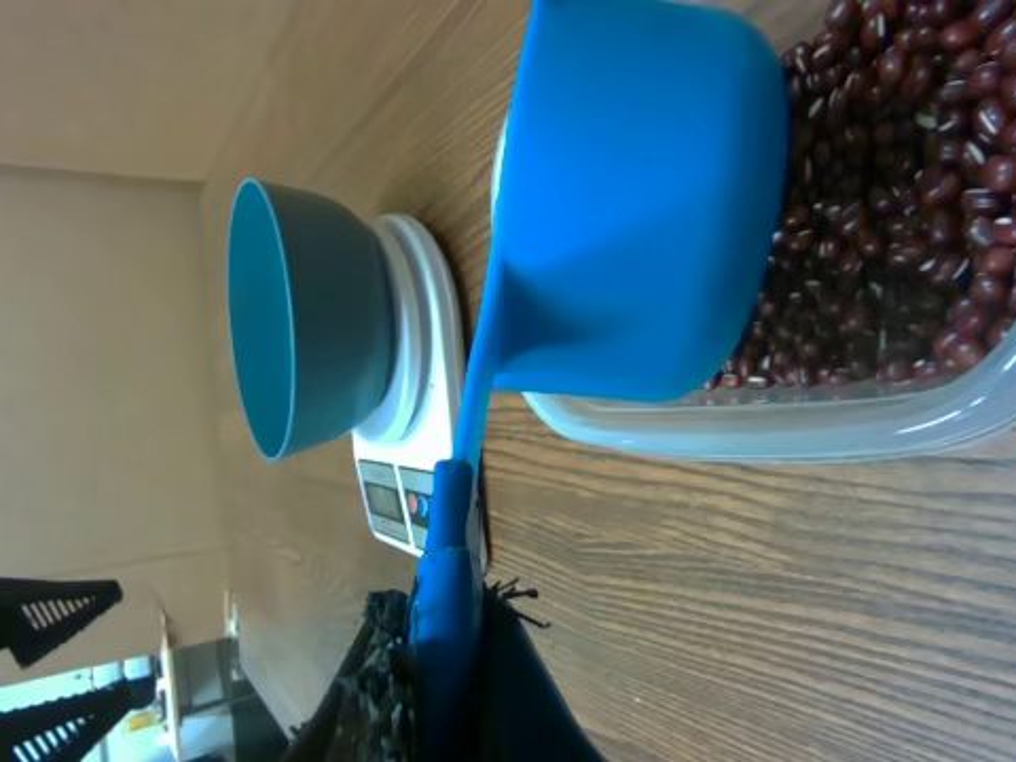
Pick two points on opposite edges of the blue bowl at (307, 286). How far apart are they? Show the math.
Real span ≈ 13.6 cm
Edge pixels: (293, 189), (327, 439)
Span in pixels = sqrt((327 - 293)^2 + (439 - 189)^2) = 252 px
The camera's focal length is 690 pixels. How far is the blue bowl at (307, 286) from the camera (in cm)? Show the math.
Depth = focal length * real span / span in pixels = 690 * 13.6 / 252 = 37.2 cm
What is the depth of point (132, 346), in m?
1.089
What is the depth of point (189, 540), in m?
1.139
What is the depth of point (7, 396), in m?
0.990
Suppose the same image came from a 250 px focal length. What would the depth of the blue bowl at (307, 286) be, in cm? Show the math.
Depth = focal length * real span / span in pixels = 250 * 13.6 / 252 = 13.5 cm
